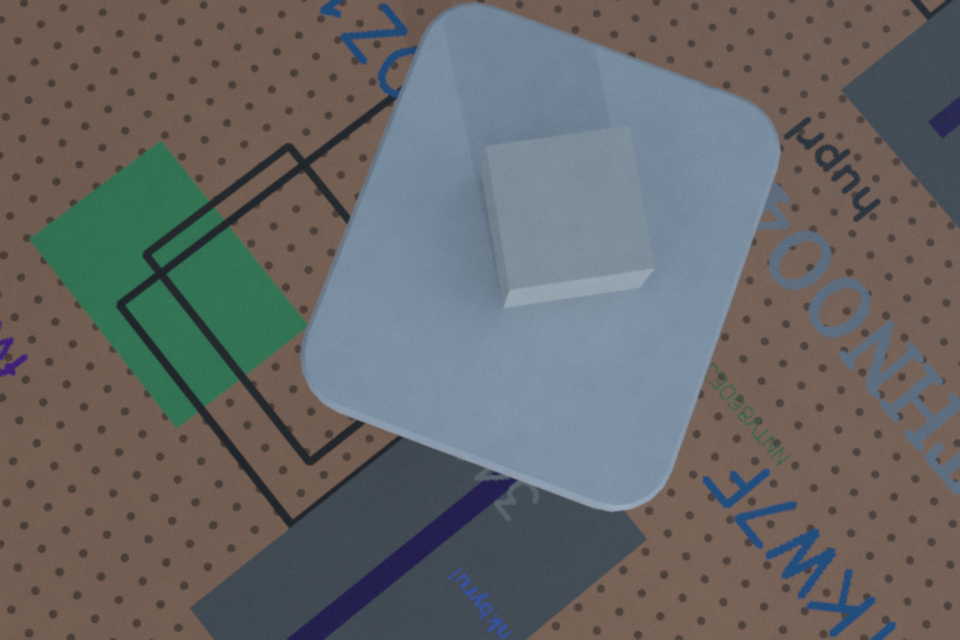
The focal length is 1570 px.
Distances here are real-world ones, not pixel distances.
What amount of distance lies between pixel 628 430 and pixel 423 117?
0.078 metres

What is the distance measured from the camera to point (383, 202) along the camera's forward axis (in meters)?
0.327

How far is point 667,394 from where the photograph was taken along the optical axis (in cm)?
32.3

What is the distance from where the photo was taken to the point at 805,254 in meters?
0.529

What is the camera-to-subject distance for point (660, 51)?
538 millimetres

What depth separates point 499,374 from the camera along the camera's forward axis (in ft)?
1.059

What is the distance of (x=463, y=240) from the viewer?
1.072ft

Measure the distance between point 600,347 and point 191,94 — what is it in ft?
0.826

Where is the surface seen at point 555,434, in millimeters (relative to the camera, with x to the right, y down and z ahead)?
(15, 23, 321)

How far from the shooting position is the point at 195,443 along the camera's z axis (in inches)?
20.11

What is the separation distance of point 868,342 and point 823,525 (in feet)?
0.207

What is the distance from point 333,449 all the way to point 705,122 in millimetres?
220

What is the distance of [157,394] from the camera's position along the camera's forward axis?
513mm

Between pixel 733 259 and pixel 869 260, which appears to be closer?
pixel 733 259

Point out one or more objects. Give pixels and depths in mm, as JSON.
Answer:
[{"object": "block", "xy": [566, 216], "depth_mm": 306}]

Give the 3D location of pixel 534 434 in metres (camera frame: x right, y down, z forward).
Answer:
(0.011, 0.023, 0.321)

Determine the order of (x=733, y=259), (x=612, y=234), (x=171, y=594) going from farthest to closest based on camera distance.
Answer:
1. (x=171, y=594)
2. (x=733, y=259)
3. (x=612, y=234)

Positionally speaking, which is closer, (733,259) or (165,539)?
(733,259)
